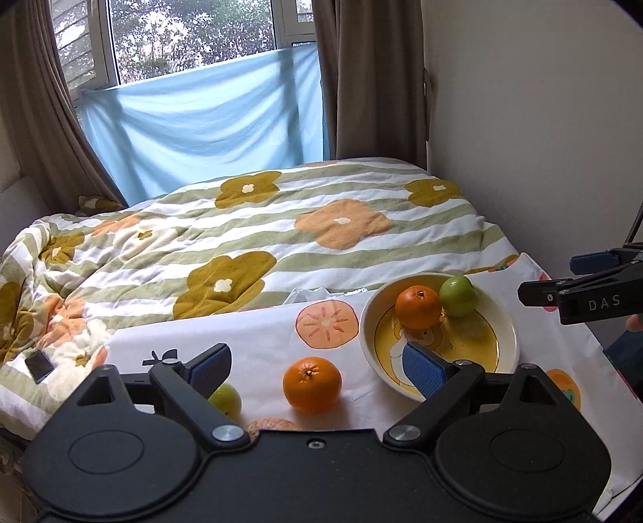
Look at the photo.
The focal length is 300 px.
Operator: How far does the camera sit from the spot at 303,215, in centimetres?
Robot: 96.9 cm.
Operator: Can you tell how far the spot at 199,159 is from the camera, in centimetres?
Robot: It's 142.3 cm away.
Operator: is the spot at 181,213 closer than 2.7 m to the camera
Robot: yes
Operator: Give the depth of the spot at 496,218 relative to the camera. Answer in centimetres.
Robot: The camera is 102.1 cm from the spot at 496,218.
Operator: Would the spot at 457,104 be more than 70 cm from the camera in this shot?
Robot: yes
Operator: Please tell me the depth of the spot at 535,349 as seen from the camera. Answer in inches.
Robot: I'd say 12.5 in.
